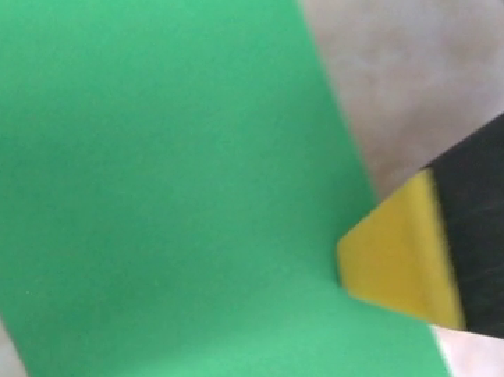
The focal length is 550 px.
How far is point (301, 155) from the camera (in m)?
0.164
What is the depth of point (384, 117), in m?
0.186
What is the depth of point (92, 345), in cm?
12.9
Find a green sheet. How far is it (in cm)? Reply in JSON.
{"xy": [112, 93], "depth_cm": 13.7}
